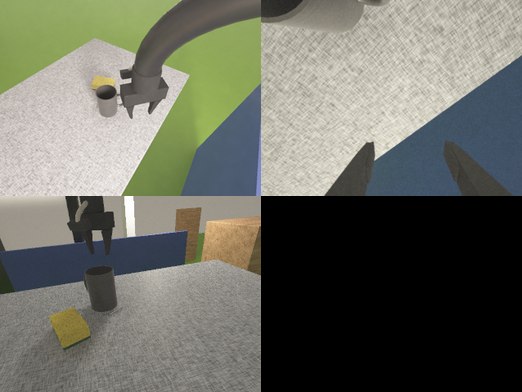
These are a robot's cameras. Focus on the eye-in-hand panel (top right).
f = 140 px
Point (x=393, y=161) sits deeper in the scene than the mug at pixel (x=316, y=7), by 66 cm.
Straight-line distance, point (x=465, y=34) to the mug at pixel (x=316, y=7): 18 cm.
The additional distance from the camera to point (x=434, y=151), beyond point (x=427, y=69), is 38 cm.
The distance from the camera to point (x=346, y=46) is 21 cm.
Between point (x=364, y=126) and point (x=405, y=4), the one closer to the camera is point (x=405, y=4).
Going straight from point (x=427, y=69) to point (x=434, y=151) covers 49 cm.
From the viewpoint of this photo, point (x=465, y=34) is 20 cm away.
